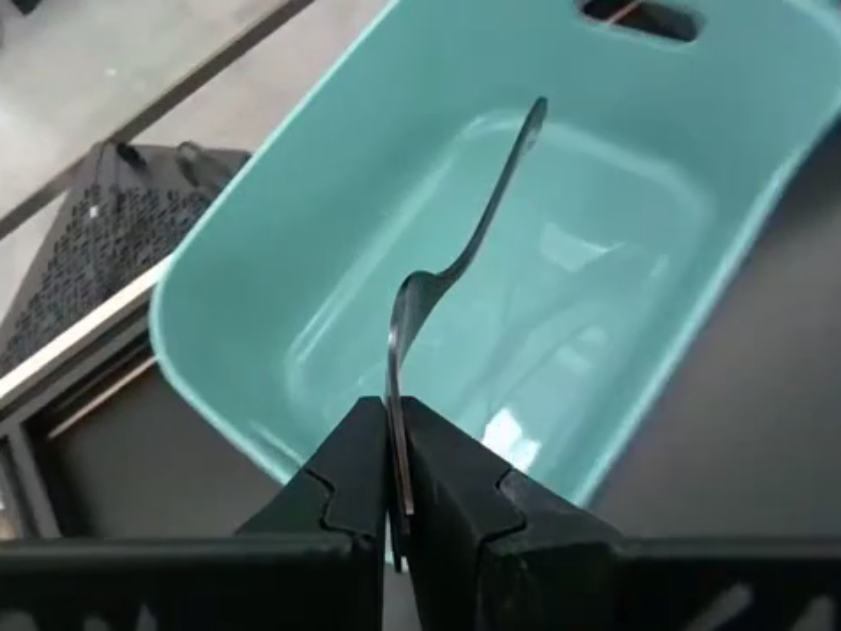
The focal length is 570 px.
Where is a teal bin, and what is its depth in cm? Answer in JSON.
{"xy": [686, 126], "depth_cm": 21.8}
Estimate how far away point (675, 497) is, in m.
0.19
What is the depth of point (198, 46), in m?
1.69
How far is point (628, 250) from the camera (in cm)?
23.0
